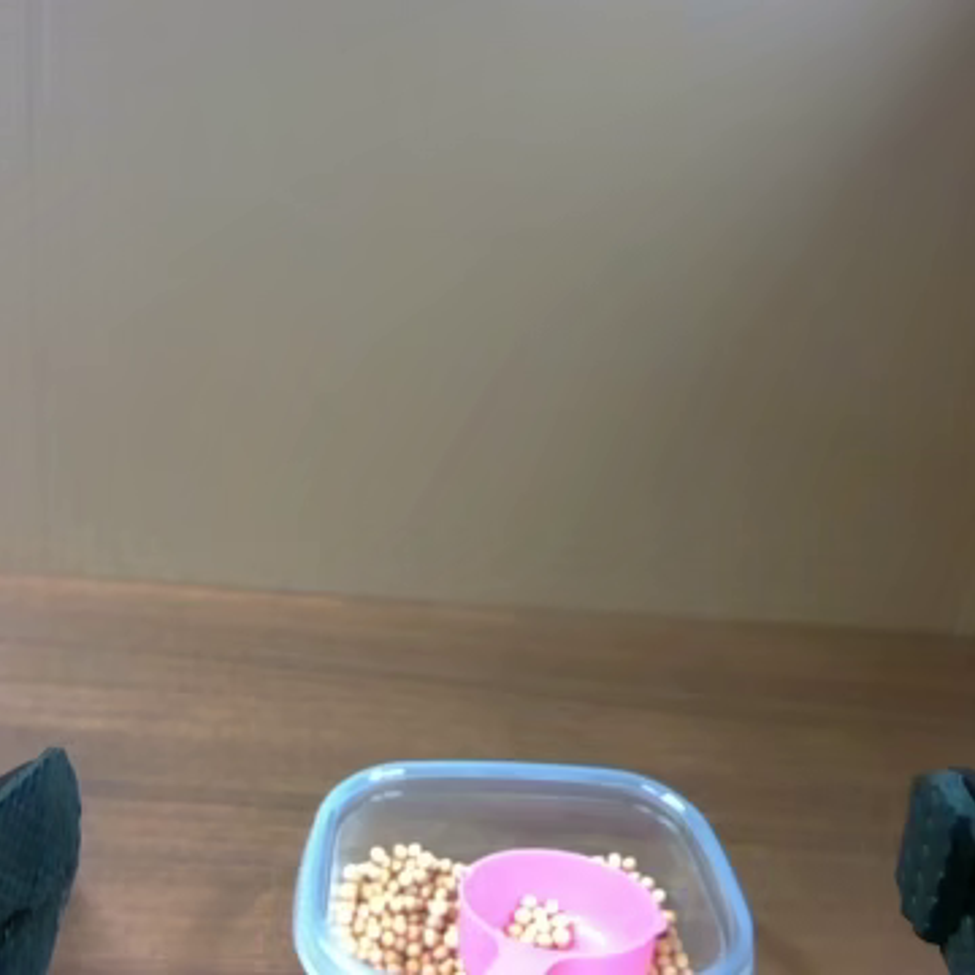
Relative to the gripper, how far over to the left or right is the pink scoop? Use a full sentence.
The left/right displacement of the pink scoop relative to the tool tip is 3.9 cm to the right.
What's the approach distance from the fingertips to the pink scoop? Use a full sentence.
Measured along the approach axis, the fingertips are short of the pink scoop by 17.4 cm.
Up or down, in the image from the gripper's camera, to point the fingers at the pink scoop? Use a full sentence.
As shown by the wrist cam, the gripper reaches the pink scoop in aim by moving down.
